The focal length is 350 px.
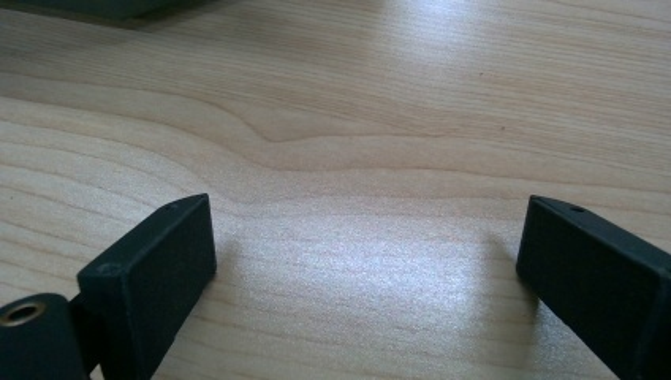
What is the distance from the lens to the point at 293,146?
136 millimetres

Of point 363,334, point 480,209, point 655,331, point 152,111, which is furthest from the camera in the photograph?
point 152,111

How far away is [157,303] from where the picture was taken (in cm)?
6.7

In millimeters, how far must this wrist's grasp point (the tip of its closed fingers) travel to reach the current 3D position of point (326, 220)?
15

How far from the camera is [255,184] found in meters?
0.127

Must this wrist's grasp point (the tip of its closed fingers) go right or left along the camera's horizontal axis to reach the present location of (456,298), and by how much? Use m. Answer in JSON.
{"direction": "right", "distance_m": 0.029}

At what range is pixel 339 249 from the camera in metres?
0.115

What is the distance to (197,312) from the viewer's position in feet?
0.344

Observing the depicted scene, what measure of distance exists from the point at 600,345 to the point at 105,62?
204mm

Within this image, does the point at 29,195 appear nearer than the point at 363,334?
No

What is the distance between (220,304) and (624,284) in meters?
0.100

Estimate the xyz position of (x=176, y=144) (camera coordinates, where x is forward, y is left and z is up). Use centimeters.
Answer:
(13.6, 6.3, 1.8)

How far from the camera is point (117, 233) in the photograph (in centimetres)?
11.8

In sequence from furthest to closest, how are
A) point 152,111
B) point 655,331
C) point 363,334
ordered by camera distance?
point 152,111 → point 363,334 → point 655,331

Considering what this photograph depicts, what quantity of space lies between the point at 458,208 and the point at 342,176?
43 mm

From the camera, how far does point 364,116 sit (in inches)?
5.63

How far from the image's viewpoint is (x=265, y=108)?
0.476 feet

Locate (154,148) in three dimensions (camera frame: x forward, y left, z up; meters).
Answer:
(0.135, 0.071, 0.017)

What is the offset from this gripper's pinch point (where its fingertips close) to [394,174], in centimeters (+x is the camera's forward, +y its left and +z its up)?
(1.7, -1.3, 1.3)

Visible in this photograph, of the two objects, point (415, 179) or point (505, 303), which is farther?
point (415, 179)

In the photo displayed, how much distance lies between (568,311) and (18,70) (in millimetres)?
227

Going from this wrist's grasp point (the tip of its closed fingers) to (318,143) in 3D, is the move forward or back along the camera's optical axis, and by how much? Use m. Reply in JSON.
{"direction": "forward", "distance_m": 0.024}

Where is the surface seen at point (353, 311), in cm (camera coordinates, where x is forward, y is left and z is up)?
(10.6, -0.6, -3.7)

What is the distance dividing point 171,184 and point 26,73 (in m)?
0.098

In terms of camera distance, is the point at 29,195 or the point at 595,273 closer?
the point at 595,273

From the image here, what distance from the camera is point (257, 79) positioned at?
0.153 m
